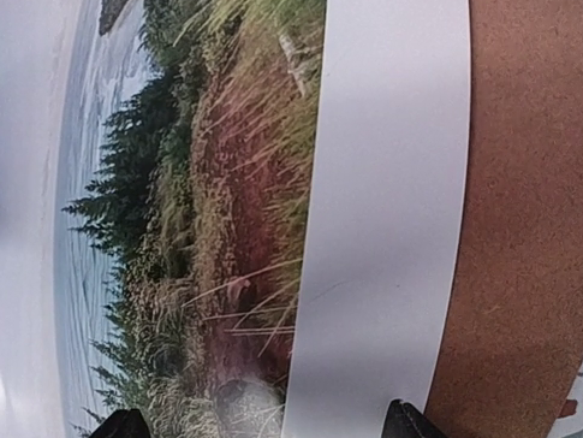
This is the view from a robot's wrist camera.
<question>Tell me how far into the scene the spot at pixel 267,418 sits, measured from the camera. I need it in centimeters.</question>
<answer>Looks like 11.3 centimeters.</answer>
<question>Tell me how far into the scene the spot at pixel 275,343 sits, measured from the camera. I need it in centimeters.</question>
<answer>Looks like 11.1 centimeters.</answer>
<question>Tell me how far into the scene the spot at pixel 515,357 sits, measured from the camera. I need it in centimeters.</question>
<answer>Looks like 8.3 centimeters.</answer>
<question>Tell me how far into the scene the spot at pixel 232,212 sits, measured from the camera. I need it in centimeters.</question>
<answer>Looks like 11.6 centimeters.</answer>
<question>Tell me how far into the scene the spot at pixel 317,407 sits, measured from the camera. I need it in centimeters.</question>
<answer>Looks like 10.5 centimeters.</answer>
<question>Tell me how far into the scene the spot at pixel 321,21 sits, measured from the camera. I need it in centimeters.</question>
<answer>Looks like 10.2 centimeters.</answer>
